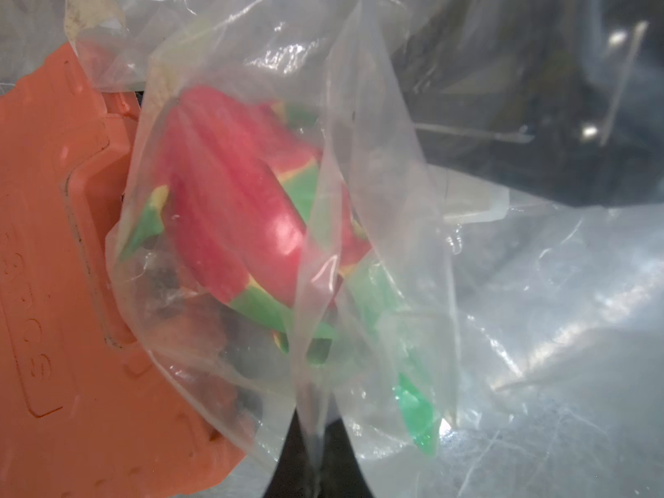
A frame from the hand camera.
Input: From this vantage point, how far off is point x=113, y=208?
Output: 16.7 centimeters.
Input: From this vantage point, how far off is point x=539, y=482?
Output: 17.0 centimeters.
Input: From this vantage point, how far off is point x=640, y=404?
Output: 16.3 centimeters.
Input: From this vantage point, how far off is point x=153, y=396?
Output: 14.9 centimeters.
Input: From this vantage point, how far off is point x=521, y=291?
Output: 17.3 centimeters.
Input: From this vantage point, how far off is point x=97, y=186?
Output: 16.1 centimeters.
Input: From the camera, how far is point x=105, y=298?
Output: 15.5 centimeters.
